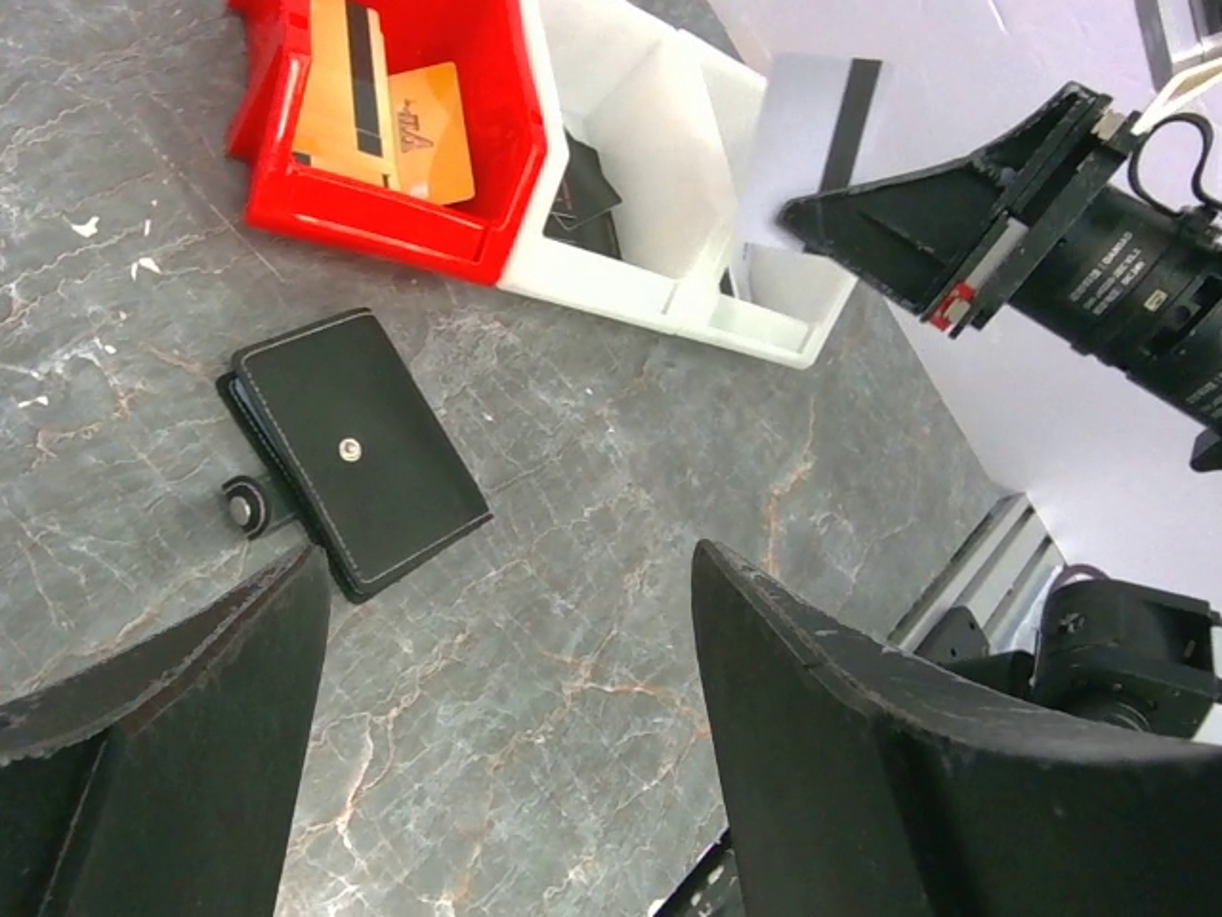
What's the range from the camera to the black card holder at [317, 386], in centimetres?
32.5
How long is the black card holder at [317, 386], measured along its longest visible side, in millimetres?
104
